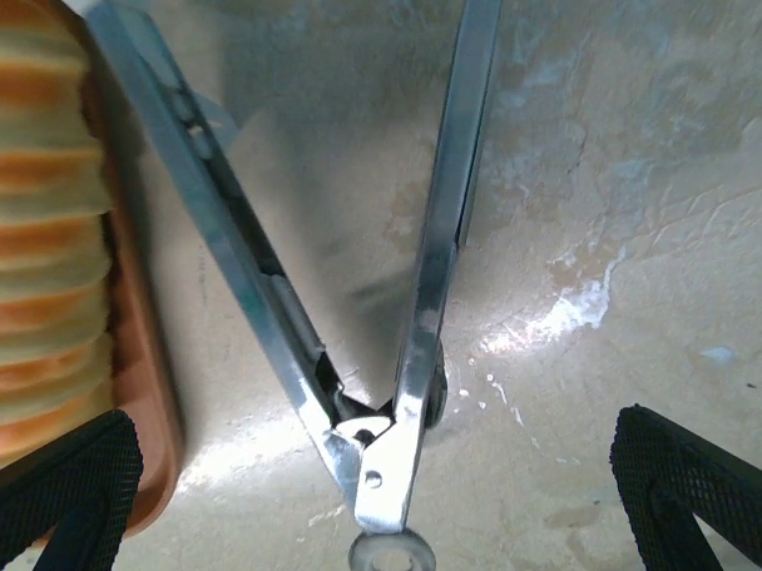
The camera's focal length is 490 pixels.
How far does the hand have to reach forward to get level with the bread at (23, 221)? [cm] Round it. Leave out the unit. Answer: 3
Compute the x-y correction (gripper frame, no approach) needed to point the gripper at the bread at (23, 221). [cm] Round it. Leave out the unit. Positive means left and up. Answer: (8, 3)
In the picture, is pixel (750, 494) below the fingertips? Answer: yes
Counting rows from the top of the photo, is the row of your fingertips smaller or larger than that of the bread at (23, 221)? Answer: larger
